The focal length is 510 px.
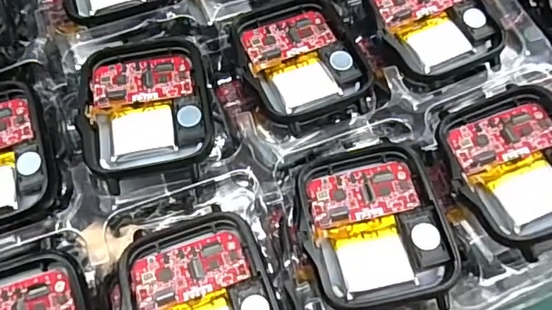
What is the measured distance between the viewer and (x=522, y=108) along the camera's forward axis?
157 mm

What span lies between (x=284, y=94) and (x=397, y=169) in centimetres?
4.1

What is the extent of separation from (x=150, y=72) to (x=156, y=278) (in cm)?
6.1

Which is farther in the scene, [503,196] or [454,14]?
[454,14]

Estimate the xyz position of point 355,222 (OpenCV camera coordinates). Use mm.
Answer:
(22, 18, 145)

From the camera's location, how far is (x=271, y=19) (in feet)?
0.555

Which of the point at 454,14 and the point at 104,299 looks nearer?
the point at 104,299

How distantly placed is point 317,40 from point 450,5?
0.160ft

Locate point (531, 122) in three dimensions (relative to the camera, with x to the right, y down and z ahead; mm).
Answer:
(76, -10, 154)

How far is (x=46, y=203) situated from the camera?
146 millimetres

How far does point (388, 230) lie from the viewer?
144mm

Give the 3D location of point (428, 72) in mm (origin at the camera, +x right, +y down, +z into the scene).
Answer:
(50, -27, 167)

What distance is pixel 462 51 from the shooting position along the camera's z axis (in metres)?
0.169

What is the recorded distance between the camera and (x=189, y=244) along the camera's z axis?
0.141m

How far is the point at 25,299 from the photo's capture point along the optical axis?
13.2 cm

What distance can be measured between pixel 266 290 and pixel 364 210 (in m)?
0.036

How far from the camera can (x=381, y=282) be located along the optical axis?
0.138 meters

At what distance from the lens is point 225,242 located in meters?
0.142

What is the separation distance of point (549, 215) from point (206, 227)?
0.094 m

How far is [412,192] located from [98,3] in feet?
0.387
